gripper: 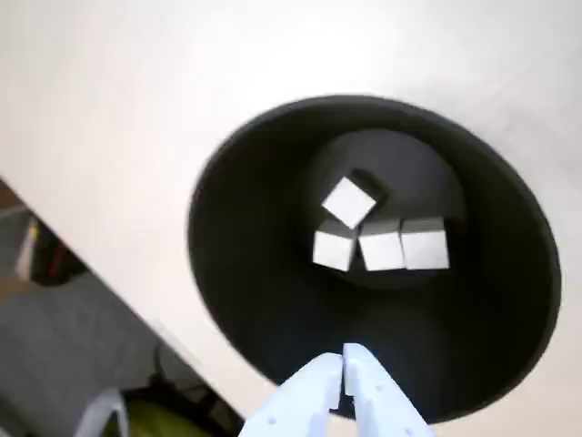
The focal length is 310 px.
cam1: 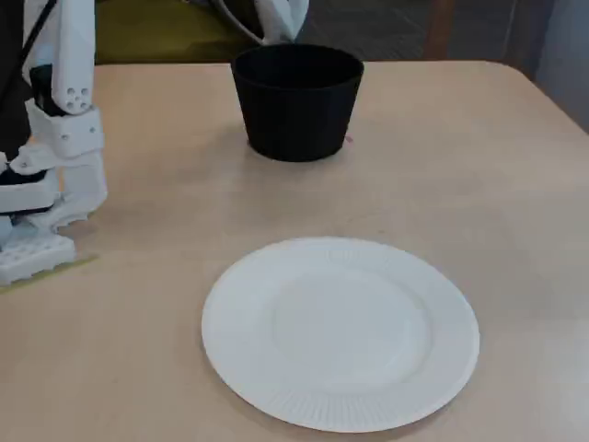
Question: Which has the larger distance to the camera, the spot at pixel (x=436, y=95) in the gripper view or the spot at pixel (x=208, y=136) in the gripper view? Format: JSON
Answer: {"estimate": "spot at pixel (x=208, y=136) in the gripper view"}

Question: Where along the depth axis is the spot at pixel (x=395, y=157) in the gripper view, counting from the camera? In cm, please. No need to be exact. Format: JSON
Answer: {"estimate_cm": 19}

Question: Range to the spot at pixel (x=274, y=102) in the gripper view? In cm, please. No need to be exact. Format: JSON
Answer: {"estimate_cm": 22}

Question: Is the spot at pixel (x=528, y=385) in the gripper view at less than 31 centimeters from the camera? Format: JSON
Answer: {"estimate": true}

